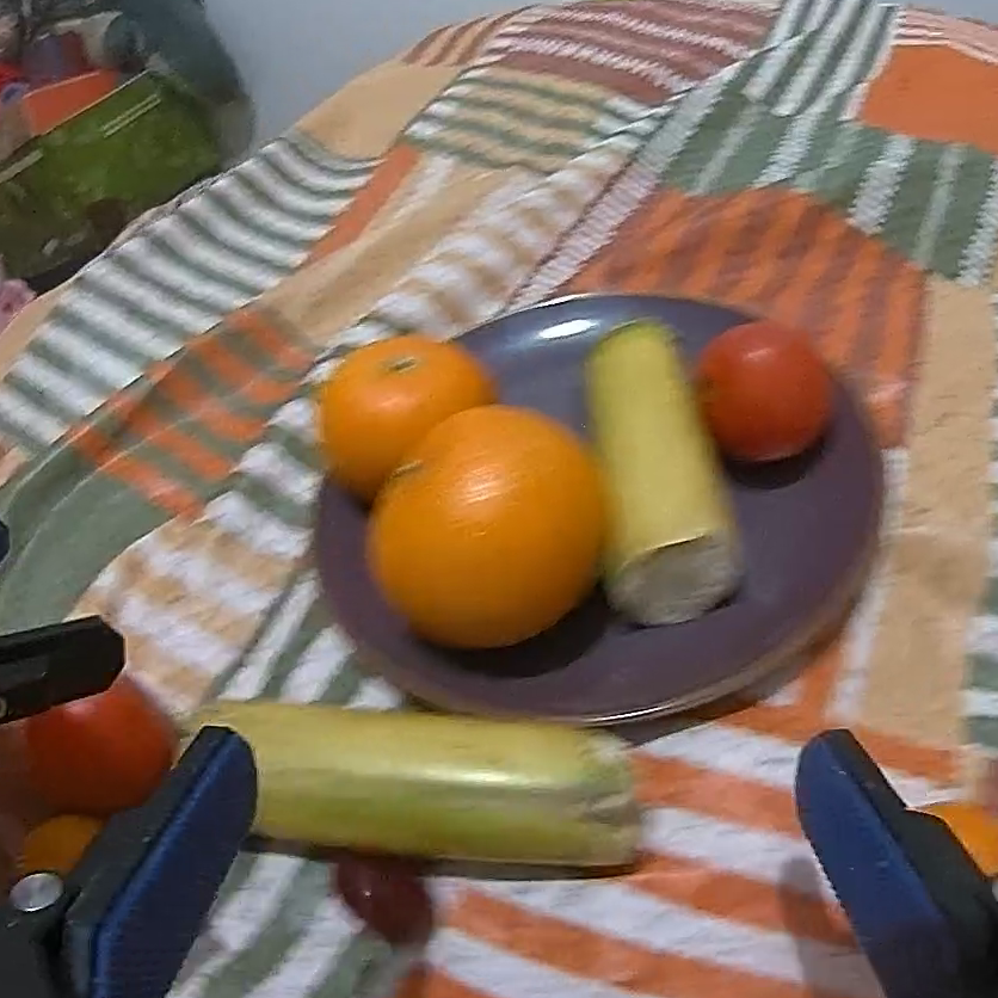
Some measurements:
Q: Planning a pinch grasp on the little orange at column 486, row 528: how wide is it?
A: 6.4 centimetres
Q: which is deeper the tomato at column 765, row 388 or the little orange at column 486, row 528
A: The tomato
